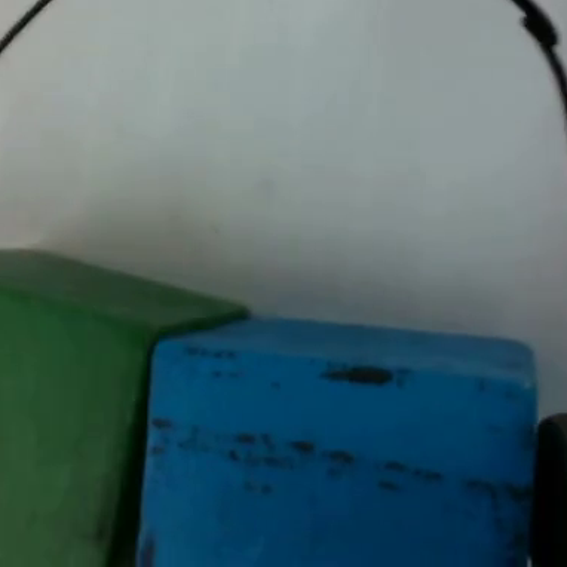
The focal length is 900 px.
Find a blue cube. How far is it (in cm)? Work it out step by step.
Location: (310, 444)
Endpoints: (147, 443), (533, 443)
Apparent size = 533 - 147 = 386 px
Physical size: about 5.0 cm
Distance from the camera = focal length * physical size / apparent size = 900 * 5.0 / 386 = 11.7 cm
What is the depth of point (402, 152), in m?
0.168
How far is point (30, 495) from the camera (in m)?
0.130
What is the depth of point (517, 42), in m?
0.163
